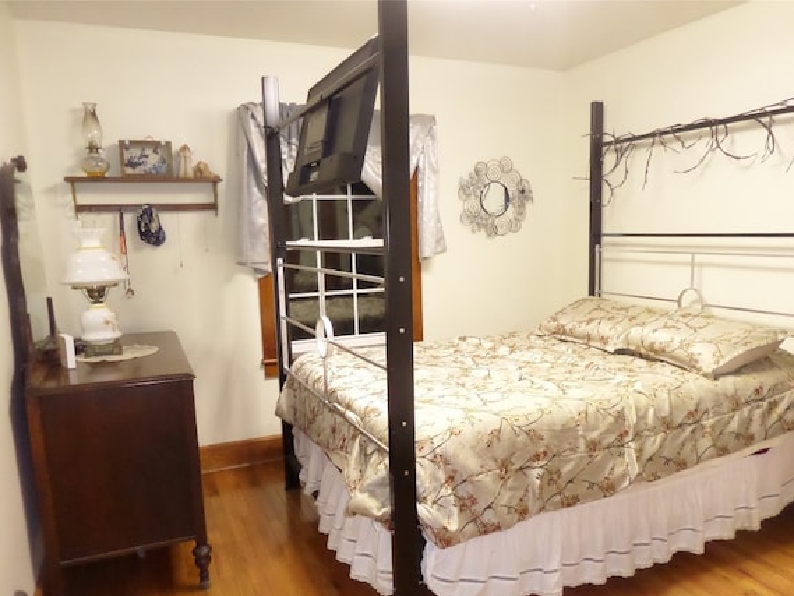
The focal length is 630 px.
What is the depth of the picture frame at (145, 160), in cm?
300.8
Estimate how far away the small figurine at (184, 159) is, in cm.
304.7
